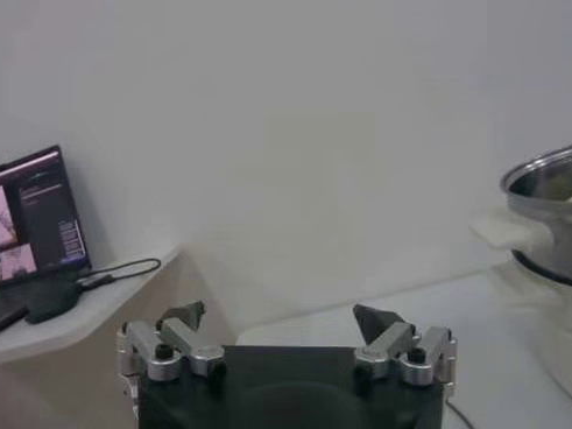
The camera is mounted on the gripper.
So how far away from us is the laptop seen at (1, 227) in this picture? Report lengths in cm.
75.4 cm from the camera.

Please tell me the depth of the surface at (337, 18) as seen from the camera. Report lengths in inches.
Approximately 25.7 in.

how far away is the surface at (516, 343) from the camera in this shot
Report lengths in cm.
Somewhere near 50.9 cm.

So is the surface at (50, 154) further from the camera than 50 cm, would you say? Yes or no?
Yes.

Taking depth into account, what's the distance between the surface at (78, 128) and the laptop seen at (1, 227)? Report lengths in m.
Roughly 0.264 m in a straight line.

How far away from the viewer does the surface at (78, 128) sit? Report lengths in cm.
74.2 cm.

